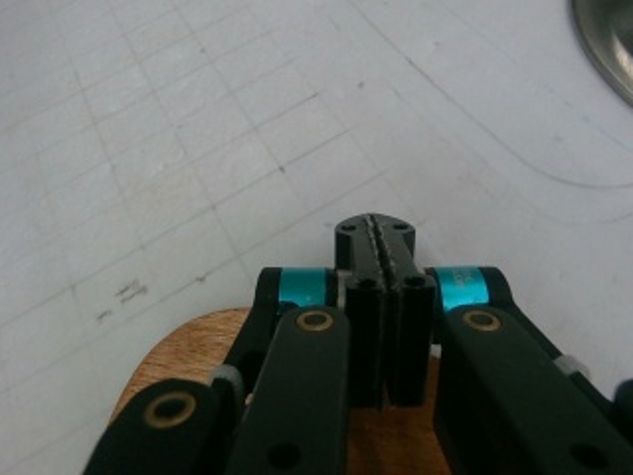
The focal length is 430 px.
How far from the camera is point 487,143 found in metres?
0.124

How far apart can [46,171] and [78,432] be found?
8.9 cm

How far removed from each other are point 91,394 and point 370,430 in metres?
0.075

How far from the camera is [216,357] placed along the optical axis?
0.308ft

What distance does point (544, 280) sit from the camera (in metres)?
0.104

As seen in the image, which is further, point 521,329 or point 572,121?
point 572,121

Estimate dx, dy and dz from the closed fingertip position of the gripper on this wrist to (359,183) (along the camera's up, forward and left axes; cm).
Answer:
(2.2, 1.3, -0.1)

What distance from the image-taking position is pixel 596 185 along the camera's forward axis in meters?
0.112

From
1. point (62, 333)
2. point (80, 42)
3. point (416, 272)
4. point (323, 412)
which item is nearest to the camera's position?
point (323, 412)

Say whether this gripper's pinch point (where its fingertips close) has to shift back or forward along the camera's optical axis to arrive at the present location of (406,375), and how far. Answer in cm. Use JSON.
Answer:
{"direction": "back", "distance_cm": 4.1}

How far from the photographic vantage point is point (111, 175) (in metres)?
0.144

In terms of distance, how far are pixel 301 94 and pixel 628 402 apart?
124 mm

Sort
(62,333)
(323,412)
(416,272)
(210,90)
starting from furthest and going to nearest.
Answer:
(210,90)
(62,333)
(416,272)
(323,412)

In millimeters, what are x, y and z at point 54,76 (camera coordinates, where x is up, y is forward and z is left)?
(64, 172, 104)

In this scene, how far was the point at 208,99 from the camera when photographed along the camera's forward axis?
0.496ft

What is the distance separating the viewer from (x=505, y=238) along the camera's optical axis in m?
0.110

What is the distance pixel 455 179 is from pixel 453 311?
0.211 feet

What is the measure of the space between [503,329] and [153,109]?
0.138 m

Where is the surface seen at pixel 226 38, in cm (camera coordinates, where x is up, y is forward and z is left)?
(7.6, 16.4, 3.4)

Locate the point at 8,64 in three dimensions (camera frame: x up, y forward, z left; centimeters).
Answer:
(7.2, 18.1, 12.8)

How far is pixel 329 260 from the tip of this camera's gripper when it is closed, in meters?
0.009

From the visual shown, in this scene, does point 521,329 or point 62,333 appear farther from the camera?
point 62,333

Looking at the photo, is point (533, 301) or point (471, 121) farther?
point (471, 121)

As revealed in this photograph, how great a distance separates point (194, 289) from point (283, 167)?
0.148ft

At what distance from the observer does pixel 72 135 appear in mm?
155

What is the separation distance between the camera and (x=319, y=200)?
12.5 cm

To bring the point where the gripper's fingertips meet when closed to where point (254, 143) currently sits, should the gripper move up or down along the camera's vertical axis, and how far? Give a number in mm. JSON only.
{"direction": "up", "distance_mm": 37}
